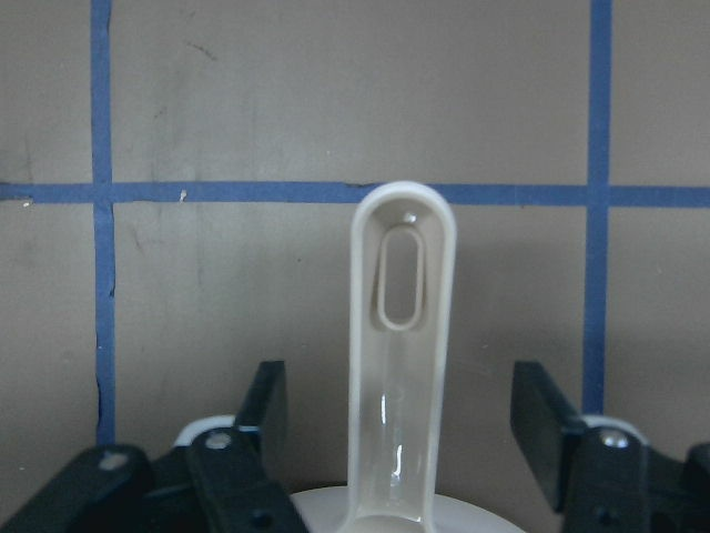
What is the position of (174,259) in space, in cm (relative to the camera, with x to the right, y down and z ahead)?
(-9.1, -0.3, 25.2)

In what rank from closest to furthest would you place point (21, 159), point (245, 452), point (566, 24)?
1. point (245, 452)
2. point (566, 24)
3. point (21, 159)

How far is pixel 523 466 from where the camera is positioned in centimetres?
24.0

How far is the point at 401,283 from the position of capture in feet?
0.80

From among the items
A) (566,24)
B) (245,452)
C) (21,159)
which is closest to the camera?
(245,452)

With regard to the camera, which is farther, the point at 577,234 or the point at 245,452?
the point at 577,234

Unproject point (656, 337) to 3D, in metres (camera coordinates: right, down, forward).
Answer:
(0.135, 0.033, 0.234)

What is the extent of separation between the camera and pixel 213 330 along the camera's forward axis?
0.823ft

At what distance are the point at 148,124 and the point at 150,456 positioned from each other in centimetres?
16.4

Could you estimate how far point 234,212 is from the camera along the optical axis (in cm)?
24.9

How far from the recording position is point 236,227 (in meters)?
0.25

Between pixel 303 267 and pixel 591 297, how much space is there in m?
0.14

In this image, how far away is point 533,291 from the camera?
238 millimetres

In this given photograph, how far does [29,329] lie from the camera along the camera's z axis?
0.848ft

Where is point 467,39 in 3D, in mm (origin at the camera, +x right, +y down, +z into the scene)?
(50, -105, 238)

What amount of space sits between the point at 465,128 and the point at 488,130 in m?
0.01

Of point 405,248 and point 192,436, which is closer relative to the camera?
point 192,436

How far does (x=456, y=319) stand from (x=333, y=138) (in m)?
0.10

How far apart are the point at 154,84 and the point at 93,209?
6.8cm

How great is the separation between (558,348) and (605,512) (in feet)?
0.53

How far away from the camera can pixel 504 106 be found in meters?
0.24

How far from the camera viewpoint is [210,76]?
24.8cm

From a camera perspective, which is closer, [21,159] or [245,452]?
[245,452]
